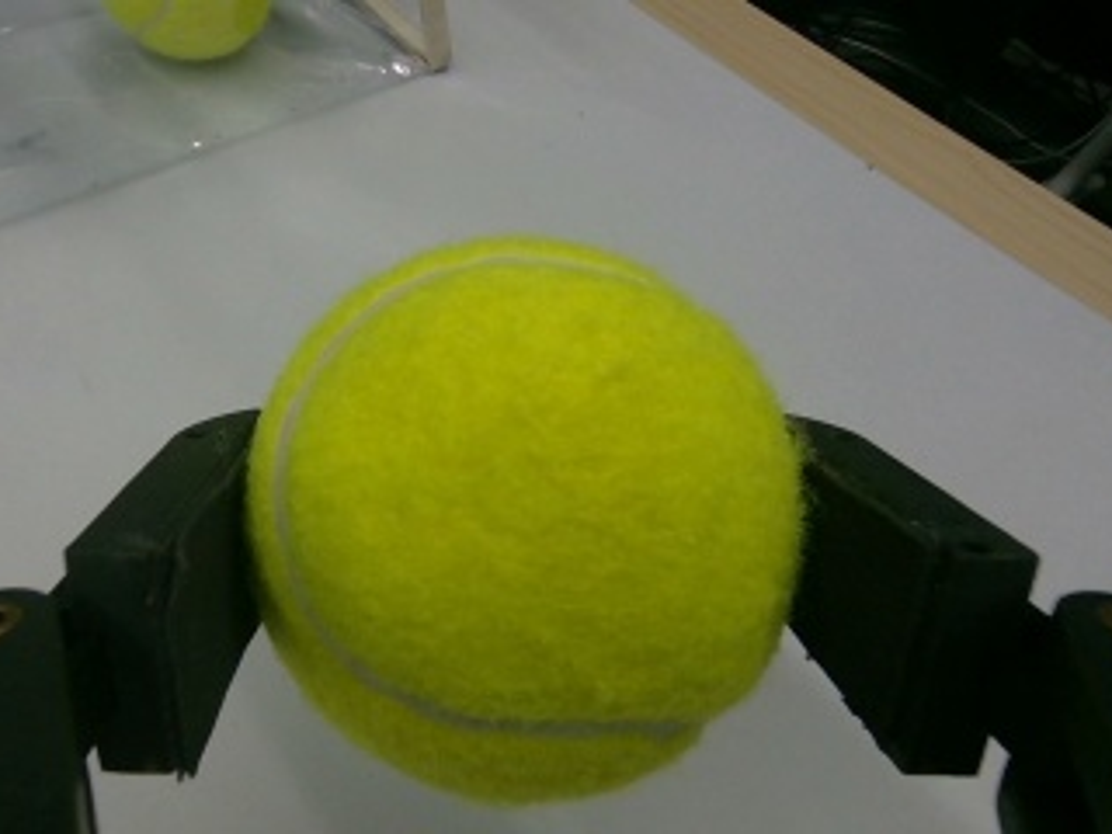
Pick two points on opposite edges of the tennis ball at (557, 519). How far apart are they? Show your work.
Real span: about 5.7 cm
Edge pixels: (248, 519), (797, 519)
Span in the image = 797 - 248 = 549 px
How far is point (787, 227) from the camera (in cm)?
28.1
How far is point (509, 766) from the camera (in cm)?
7.5
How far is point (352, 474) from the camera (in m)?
0.074
